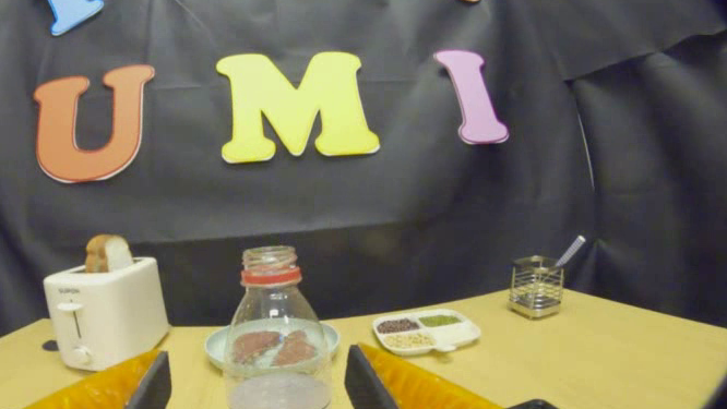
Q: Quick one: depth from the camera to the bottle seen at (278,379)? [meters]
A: 0.153 meters or so.
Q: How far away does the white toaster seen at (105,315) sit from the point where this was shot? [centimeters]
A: Maybe 34.5 centimeters.
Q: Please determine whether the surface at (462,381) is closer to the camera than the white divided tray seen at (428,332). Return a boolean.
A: true
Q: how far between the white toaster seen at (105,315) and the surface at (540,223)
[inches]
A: ~39.4 inches
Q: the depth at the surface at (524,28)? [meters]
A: I'd estimate 0.993 meters.
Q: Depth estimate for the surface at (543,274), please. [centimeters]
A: Roughly 55.8 centimeters.
